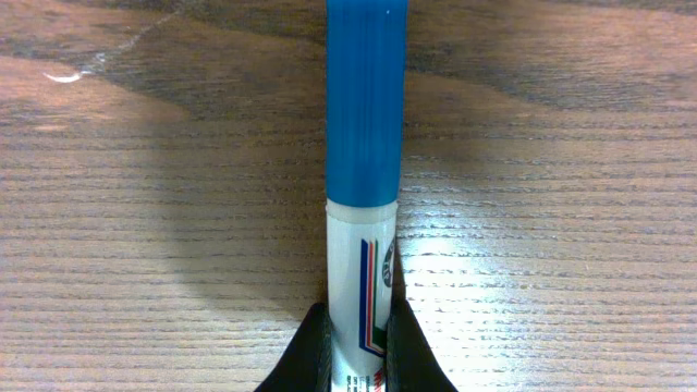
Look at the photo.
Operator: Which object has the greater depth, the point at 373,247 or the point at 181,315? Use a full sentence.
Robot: Looking at the point at 373,247 and the point at 181,315, the one further back is the point at 181,315.
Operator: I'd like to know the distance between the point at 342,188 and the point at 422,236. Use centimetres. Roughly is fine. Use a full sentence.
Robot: As the crow flies, the point at 342,188 to the point at 422,236 is 3 centimetres.
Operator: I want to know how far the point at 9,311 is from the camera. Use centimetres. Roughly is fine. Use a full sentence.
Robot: The point at 9,311 has a depth from the camera of 10 centimetres.
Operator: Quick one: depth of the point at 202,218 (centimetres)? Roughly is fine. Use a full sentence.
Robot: The range from the camera to the point at 202,218 is 9 centimetres.
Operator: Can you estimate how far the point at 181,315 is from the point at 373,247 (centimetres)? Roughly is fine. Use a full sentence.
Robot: The direct distance between the point at 373,247 and the point at 181,315 works out to 6 centimetres.
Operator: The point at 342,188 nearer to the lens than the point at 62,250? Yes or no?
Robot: Yes
